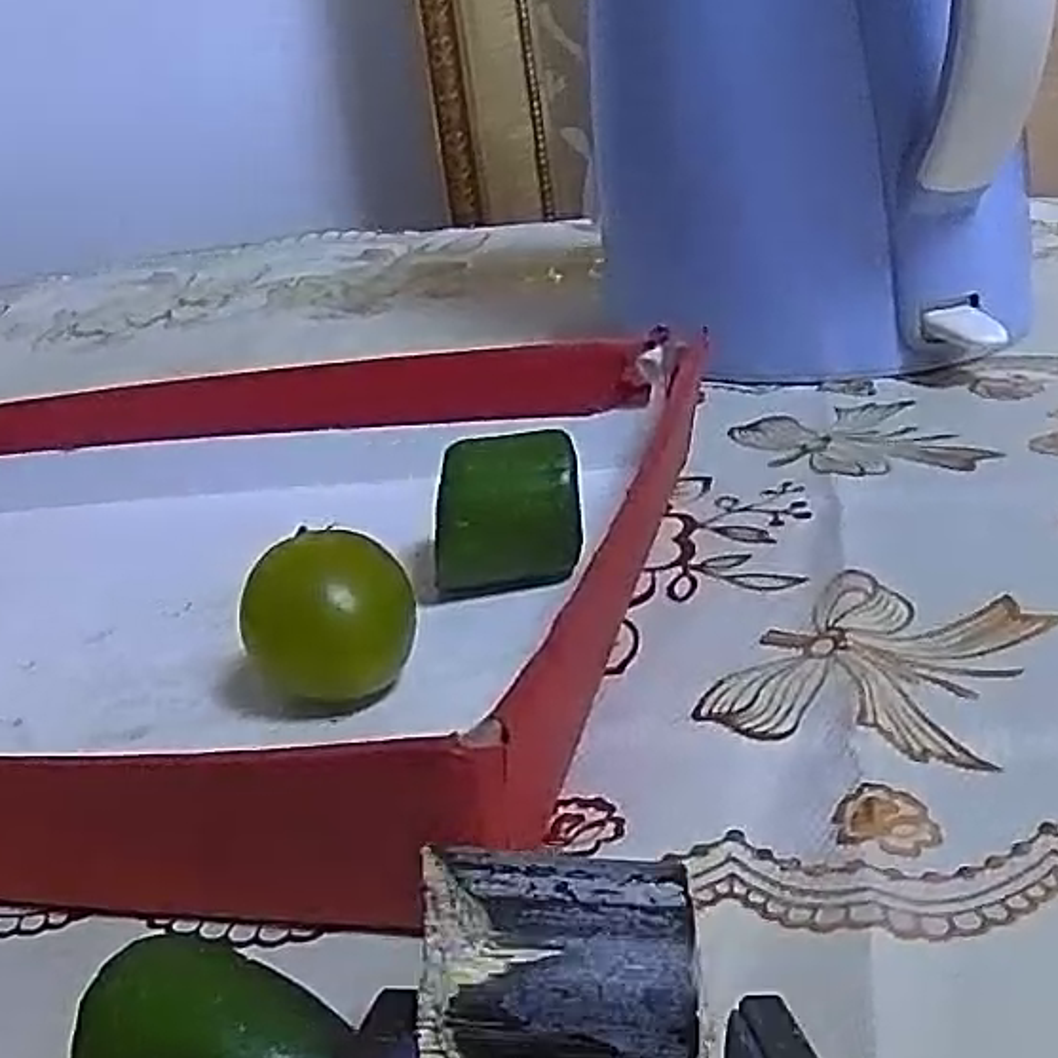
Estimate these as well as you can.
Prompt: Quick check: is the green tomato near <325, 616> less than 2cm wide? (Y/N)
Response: N

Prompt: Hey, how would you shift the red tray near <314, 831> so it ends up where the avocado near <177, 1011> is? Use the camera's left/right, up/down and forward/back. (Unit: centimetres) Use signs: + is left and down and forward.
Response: +0.6, +1.5, -5.5

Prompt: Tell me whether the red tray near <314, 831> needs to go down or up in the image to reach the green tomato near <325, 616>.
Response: up

